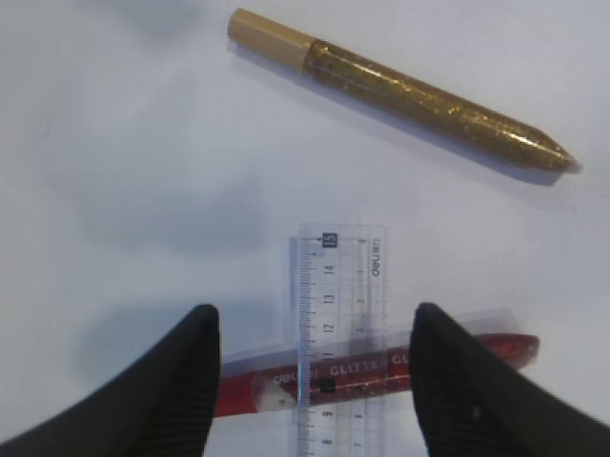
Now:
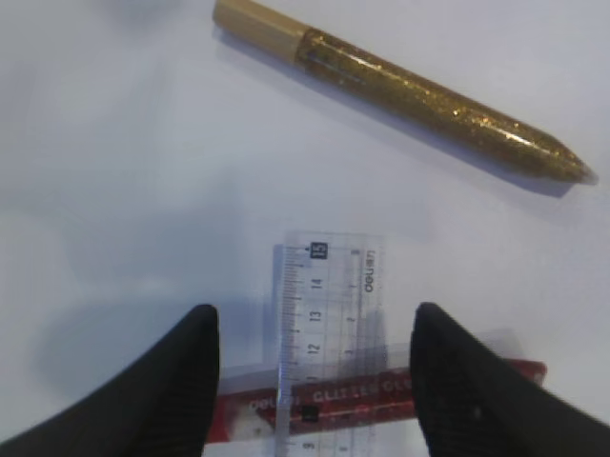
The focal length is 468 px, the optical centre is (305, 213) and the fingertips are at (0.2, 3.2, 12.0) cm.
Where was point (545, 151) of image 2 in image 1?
[533, 144]
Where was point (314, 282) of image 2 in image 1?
[326, 268]
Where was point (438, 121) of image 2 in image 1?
[435, 120]
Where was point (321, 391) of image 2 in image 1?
[337, 366]
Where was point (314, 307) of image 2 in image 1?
[327, 291]
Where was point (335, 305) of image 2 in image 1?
[347, 289]
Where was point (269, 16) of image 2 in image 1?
[278, 31]
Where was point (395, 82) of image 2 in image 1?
[394, 86]
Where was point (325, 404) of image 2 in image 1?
[341, 377]
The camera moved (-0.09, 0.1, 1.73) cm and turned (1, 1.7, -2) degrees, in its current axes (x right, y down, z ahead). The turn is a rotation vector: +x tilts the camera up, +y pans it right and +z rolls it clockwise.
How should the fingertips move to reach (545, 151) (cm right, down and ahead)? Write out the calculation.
Match in image 1: (533, 144)
Lens distortion: small
Corrected for the turn = (533, 144) rotated by (-1, -1.7, 2) degrees = (518, 161)
Disparity in x = 518 - 545 = -27 px
Pixels from centre = 518 - 305 = 213 px
Depth = (focal length * move right - pixels from centre * move ahead) / disparity = (468 * (-0.09) - 213 * 1.73) / (-27) = (-42.12 - 368.49) / (-27) = -410.61 / (-27) = 15.2 cm
Right of the camera = (x - centre x) * depth / focal length = (545 - 305) * 15.2 / 468 = 7.8 cm
Down from the camera = (y - centre y) * depth / focal length = (151 - 213) * 15.2 / 468 = -2.0 cm
From the fingertips = (right, down, depth) - fingertips = (7.8, -2.0, 15.2) - (0.2, 3.2, 12.0) = (7.6, -5.2, 3.2) cm
Would closing now pinch that exact spot? no
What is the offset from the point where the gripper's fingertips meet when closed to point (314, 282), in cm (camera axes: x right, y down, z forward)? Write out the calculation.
Match in image 1: (326, 268)
Lens distortion: small
Corrected for the turn = (326, 268) rotated by (-1, -1.7, 2) degrees = (310, 277)
Disparity in y = 277 - 282 = -5 px, too small to triangulate
Depth by eye: about 14.2 cm
Right of the camera = (x - centre x) * depth / focal length = (314 - 305) * 14.2 / 468 = 0.3 cm
Down from the camera = (y - centre y) * depth / focal length = (282 - 213) * 14.2 / 468 = 2.1 cm
From the fingertips = (right, down, depth) - fingertips = (0.3, 2.1, 14.2) - (0.2, 3.2, 12.0) = (0.1, -1.1, 2.2) cm
Would closing now pinch that exact spot? no
